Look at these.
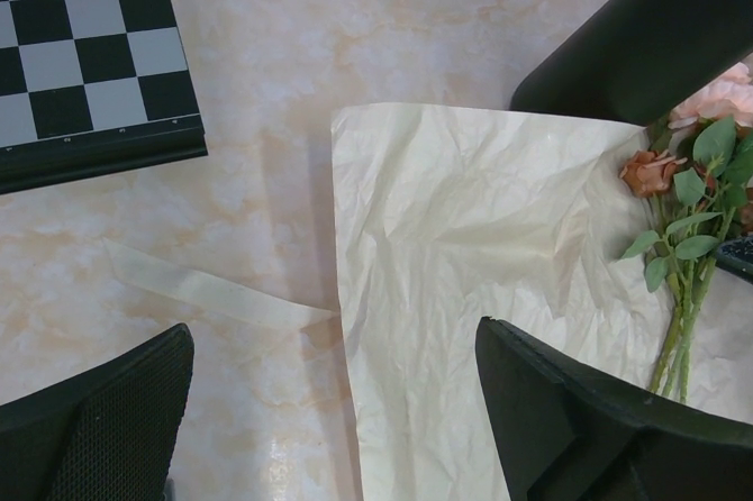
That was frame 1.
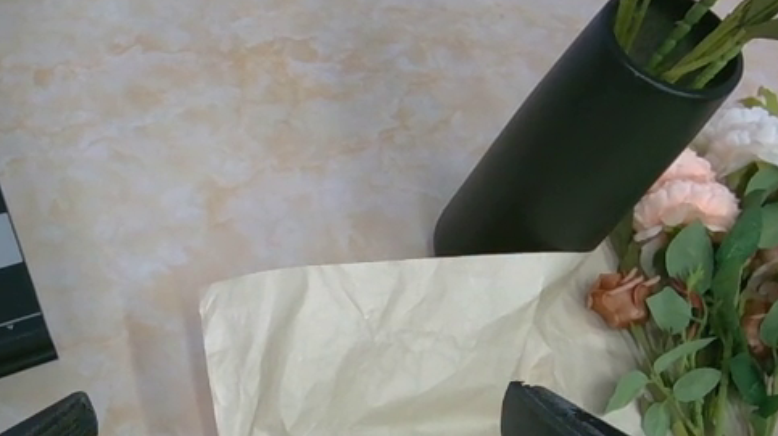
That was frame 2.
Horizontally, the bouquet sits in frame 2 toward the right.
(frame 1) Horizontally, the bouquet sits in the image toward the right.
